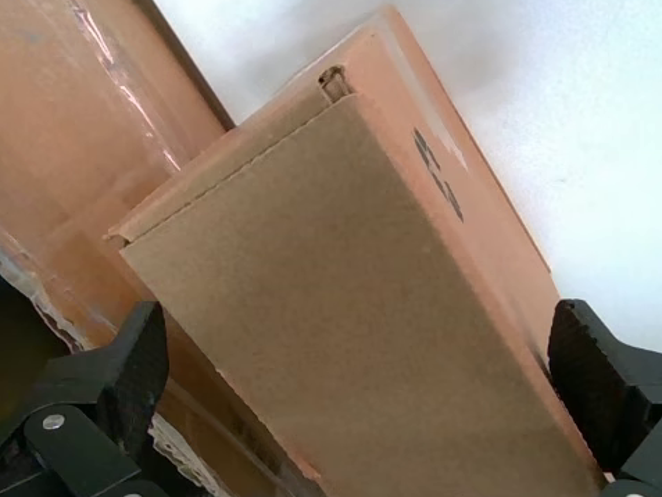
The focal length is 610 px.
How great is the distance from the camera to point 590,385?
13.3 cm

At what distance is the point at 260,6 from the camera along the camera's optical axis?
0.829 feet

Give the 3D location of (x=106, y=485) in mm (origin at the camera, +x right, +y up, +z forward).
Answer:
(-34, -35, 87)

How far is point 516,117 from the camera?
27.1cm

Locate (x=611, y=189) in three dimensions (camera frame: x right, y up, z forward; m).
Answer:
(0.129, 0.027, 0.285)

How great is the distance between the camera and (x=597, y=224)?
293mm

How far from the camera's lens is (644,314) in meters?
0.316

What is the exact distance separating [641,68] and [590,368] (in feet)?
0.581

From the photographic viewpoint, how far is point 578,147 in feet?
0.907

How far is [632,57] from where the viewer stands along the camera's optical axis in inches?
10.17

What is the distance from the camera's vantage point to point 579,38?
256mm

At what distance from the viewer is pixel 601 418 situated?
12.6 cm

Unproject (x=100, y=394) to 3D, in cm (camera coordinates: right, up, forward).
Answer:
(-4.4, -2.8, 11.3)
